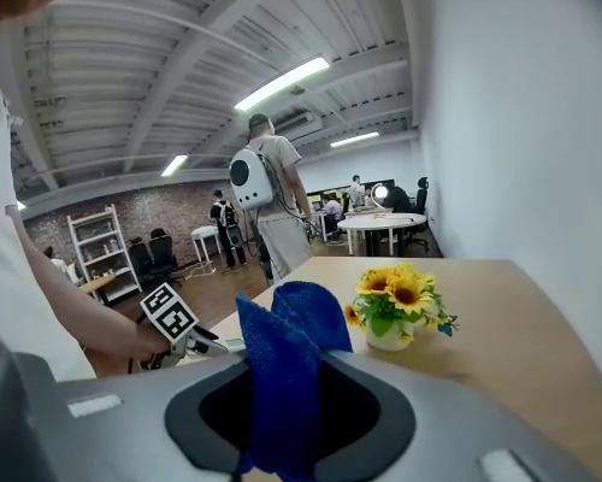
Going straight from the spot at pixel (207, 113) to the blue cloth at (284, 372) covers 11.8 ft.
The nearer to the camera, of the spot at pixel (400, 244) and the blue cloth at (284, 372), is the blue cloth at (284, 372).
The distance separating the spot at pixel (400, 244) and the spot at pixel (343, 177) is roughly 12.8 ft.
